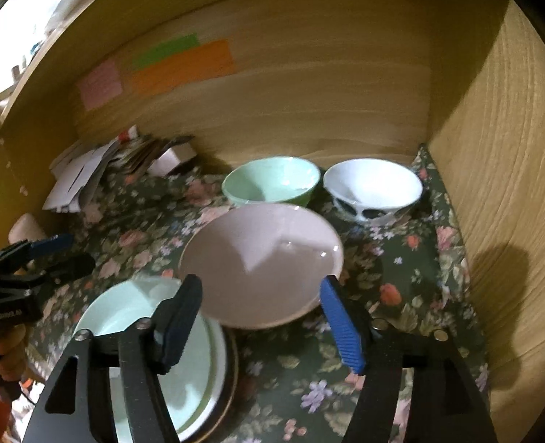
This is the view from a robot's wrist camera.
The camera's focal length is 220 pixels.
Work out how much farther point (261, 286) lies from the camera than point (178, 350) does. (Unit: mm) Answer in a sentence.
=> It's 175 mm deeper.
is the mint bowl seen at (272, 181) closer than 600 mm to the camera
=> Yes
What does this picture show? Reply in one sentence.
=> It shows a group of bowls on a dark flowered cloth in a wooden nook, with a black gripper in the foreground.
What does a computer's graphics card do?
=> It processes and produces the images shown on the screen.
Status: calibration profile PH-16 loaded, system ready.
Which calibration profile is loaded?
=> Profile PH-16
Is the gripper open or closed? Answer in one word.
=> Open
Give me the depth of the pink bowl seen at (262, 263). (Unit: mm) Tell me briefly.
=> About 262 mm from the camera.
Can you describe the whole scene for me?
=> Several bowls in pale green, white and dusty pink sit on a dark floral cloth inside a curved wooden enclosure. Papers and other small items are piled at the back left, and coloured paper notes are stuck to the wood above them. Black gripper fingers reach in from the bottom of the view.
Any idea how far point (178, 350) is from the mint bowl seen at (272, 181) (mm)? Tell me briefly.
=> Around 343 mm.
